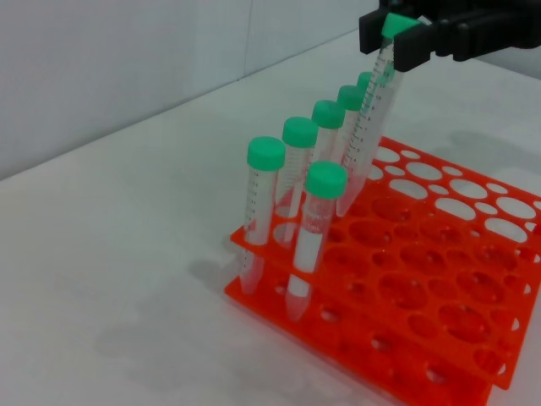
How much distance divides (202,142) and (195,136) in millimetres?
13

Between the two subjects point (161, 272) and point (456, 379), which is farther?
point (161, 272)

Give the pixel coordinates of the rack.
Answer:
(440, 297)

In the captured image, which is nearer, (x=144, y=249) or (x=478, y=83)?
(x=144, y=249)

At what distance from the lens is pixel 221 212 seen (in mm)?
418

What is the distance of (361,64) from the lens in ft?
2.454

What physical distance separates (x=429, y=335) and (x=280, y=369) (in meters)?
0.088

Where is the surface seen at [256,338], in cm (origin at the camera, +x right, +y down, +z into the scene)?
(-0.5, 8.3, 31.9)

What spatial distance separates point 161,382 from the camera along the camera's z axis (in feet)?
0.937

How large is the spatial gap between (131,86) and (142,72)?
1.8cm

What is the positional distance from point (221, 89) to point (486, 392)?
442 millimetres

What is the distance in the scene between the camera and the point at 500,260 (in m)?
0.350

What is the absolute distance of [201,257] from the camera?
37.1cm

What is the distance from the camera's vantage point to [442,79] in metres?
0.743

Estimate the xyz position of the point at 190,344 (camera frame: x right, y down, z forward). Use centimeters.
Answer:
(-4.4, 8.3, 30.8)

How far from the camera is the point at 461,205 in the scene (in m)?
0.460

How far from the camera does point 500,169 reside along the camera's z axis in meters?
0.545

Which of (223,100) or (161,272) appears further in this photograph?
(223,100)
